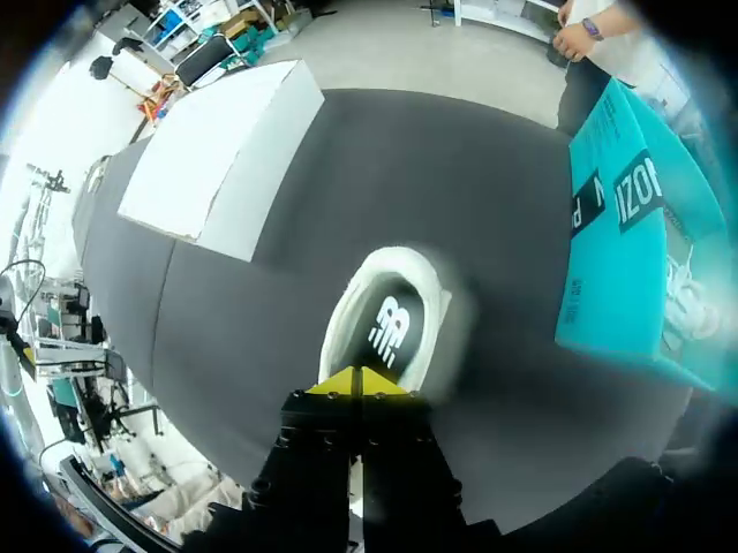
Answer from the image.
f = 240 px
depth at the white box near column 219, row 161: 221 mm
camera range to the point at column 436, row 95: 273 mm
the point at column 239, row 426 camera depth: 279 mm
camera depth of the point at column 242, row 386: 284 mm
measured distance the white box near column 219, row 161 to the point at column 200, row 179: 34 mm
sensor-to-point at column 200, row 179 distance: 225 mm
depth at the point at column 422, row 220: 256 mm
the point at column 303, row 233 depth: 288 mm
